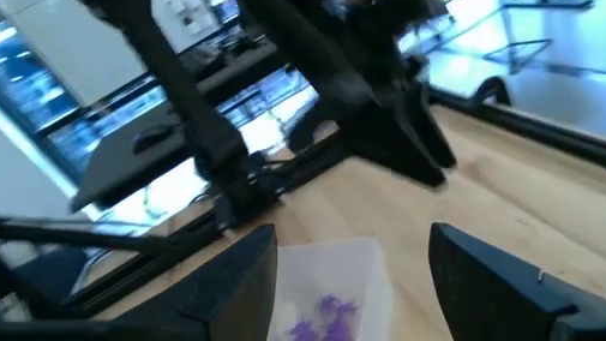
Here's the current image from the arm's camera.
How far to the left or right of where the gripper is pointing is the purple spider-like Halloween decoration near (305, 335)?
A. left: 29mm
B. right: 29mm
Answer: A.
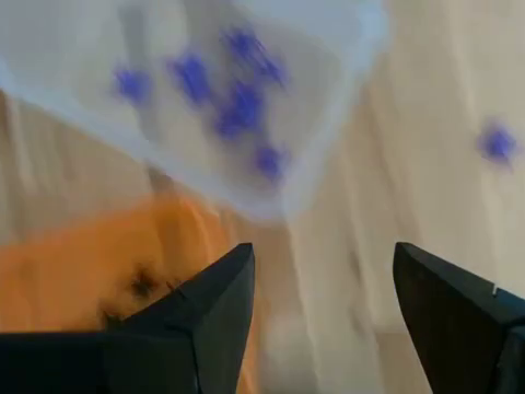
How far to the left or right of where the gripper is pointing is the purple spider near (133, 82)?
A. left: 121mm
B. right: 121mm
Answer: A.
